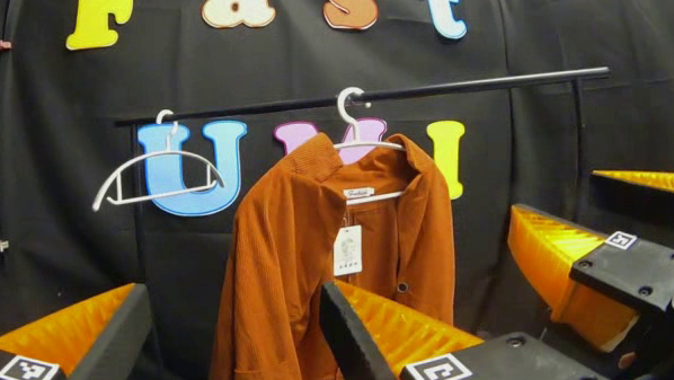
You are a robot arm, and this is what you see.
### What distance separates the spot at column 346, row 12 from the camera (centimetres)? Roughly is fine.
109

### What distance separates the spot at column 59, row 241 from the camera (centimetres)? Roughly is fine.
88

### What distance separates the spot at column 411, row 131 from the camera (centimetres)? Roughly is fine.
119

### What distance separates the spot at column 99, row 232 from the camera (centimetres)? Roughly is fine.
92

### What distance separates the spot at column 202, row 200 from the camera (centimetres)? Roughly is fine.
100

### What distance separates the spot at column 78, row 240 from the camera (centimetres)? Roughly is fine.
91

